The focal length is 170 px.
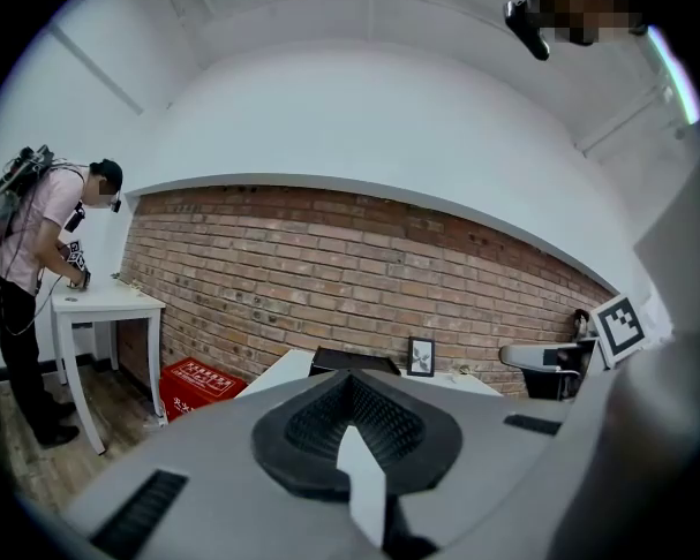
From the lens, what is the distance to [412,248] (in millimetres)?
712

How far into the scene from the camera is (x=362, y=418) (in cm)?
8.9

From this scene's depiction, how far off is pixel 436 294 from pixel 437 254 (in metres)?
0.17

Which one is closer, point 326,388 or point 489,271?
point 326,388

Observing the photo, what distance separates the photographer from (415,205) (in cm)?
73.0

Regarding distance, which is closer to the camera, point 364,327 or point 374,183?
point 374,183

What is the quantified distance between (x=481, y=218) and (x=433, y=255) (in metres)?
0.28

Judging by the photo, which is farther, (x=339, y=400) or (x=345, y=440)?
(x=345, y=440)

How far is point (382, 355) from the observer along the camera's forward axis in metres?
0.67

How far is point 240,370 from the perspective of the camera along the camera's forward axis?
0.66 metres

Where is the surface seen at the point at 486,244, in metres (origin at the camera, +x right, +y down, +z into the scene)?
(0.658, -0.169, 0.712)

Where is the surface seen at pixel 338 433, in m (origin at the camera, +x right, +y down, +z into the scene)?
(-0.006, 0.095, 0.086)

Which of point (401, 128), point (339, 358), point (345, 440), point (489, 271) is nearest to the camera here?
point (345, 440)

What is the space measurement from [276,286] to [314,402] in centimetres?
69.3

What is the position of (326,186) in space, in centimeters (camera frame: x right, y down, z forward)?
(-9.4, -39.0, 66.3)

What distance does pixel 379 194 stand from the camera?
65.7 centimetres

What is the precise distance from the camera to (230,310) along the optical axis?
2.260ft

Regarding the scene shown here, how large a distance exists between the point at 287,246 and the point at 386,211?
45.9cm

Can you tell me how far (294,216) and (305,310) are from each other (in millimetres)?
420

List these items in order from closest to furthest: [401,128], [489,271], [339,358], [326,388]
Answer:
1. [326,388]
2. [339,358]
3. [401,128]
4. [489,271]

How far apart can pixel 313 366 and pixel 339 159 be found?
28.55 inches

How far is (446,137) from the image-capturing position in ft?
2.00

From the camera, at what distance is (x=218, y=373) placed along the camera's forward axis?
62.0cm
